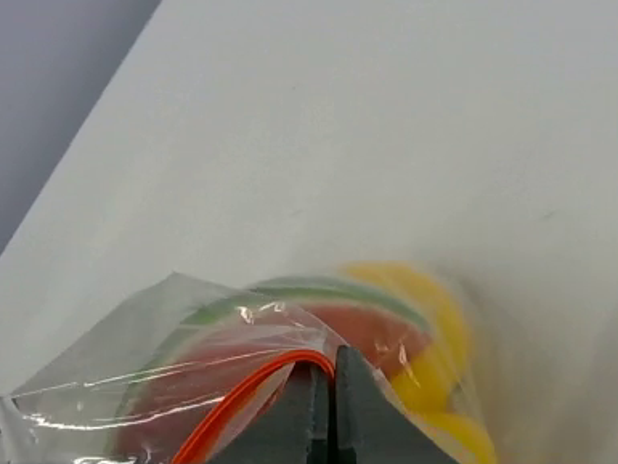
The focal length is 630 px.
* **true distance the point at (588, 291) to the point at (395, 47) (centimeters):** 21.4
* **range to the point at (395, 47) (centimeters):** 41.7
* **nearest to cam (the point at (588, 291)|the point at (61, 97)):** point at (588, 291)
